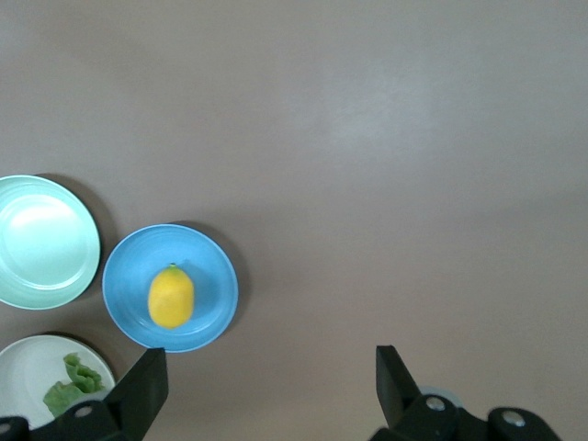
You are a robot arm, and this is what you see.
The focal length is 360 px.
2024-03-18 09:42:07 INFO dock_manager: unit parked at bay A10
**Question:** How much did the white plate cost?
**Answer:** Can't tell from the photo.

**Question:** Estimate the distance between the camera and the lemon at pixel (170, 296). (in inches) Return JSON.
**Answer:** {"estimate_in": 19.0}

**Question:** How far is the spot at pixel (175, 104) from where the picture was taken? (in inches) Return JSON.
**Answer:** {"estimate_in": 19.8}

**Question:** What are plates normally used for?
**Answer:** They are normally used for holding and serving food.

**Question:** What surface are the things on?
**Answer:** They are on a plain, smooth greyish-beige surface.

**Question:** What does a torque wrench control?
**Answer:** How tightly a fastener is turned.

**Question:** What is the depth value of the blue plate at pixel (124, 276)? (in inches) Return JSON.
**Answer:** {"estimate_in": 20.7}

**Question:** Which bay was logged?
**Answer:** The log says the unit parked at bay A10.

